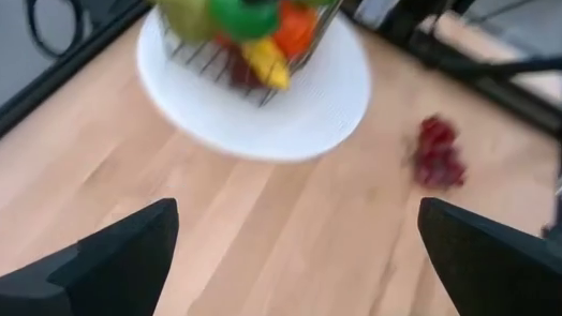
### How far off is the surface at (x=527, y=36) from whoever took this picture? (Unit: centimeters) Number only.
230.2

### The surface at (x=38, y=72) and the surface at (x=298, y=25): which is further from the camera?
surface at (x=38, y=72)

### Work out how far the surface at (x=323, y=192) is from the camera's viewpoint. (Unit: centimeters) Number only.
47.9

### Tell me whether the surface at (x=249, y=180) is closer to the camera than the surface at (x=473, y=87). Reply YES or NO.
YES.

